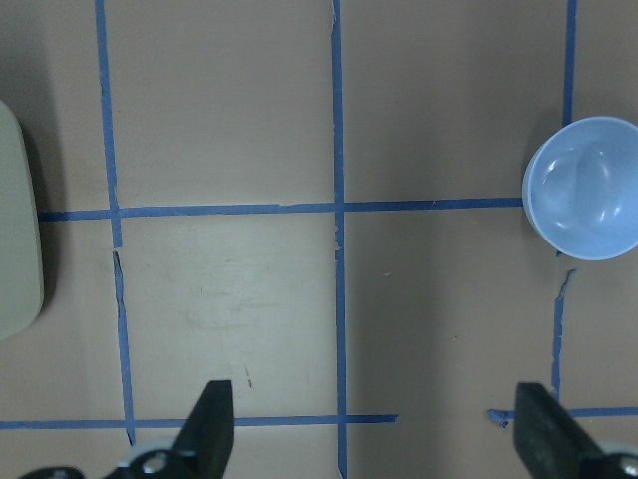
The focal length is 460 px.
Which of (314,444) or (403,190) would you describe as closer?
(403,190)

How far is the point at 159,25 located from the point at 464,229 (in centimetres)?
38.6

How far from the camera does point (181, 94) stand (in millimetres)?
488

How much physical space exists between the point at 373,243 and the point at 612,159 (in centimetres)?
26.0

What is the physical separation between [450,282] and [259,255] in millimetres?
212

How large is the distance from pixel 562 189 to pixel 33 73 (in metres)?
0.576

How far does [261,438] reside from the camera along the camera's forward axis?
0.534m

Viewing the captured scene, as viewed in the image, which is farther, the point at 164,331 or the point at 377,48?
the point at 164,331

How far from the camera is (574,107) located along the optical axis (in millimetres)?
486

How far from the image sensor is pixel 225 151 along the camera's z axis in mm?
495

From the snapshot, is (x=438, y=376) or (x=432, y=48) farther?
(x=438, y=376)

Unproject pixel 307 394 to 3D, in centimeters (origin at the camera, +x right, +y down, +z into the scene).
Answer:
(-1.6, 17.5, 52.7)

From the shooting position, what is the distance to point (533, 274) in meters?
0.508

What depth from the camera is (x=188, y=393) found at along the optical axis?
0.529 meters

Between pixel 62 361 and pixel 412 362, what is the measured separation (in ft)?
1.306

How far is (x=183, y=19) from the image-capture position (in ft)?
1.571

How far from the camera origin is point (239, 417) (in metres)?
0.532

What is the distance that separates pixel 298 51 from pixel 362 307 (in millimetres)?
282

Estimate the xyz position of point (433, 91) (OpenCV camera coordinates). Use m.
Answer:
(0.117, -0.157, 0.485)

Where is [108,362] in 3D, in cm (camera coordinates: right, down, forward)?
(-24.3, 13.8, 52.6)

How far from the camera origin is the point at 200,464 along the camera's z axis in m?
0.115
